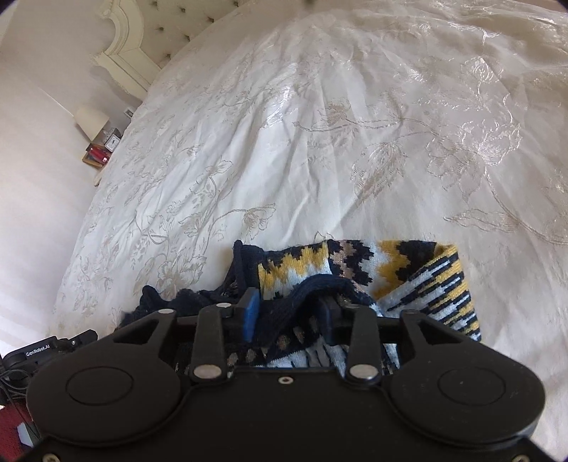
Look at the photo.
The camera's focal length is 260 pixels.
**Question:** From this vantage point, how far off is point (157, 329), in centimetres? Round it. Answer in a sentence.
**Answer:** The depth of point (157, 329) is 7cm.

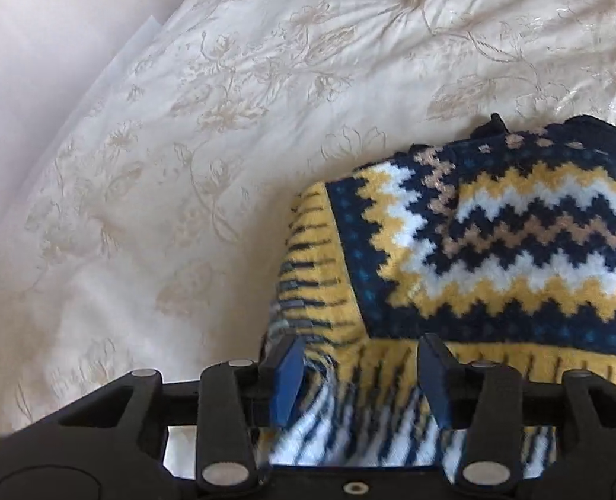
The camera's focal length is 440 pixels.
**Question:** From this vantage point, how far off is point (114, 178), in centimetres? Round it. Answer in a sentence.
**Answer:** The depth of point (114, 178) is 44cm.

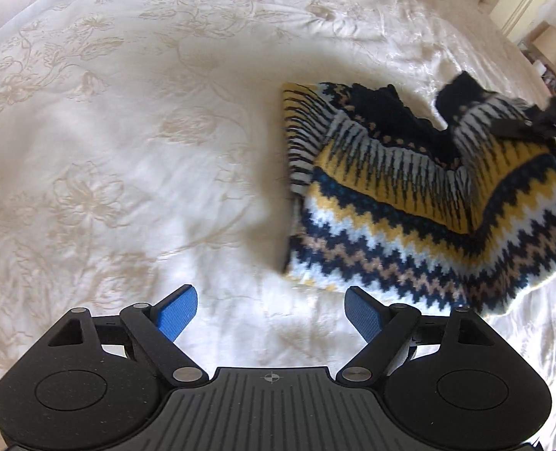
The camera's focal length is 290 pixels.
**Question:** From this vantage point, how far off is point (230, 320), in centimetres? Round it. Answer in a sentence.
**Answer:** The depth of point (230, 320) is 17cm.

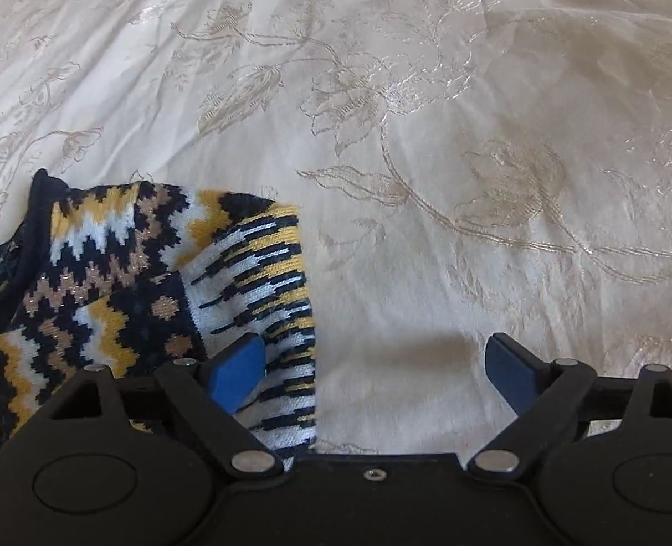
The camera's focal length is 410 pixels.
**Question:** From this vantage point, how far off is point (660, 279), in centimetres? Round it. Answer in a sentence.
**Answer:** The depth of point (660, 279) is 12cm.

